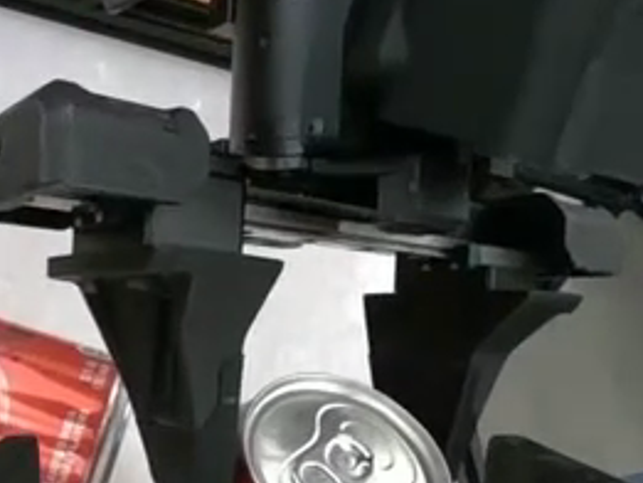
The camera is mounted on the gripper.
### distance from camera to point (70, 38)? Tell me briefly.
About 0.564 m.

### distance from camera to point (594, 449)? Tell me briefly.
About 1.791 m.

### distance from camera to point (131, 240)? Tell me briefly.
About 0.158 m.

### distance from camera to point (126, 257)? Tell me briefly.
About 0.158 m.

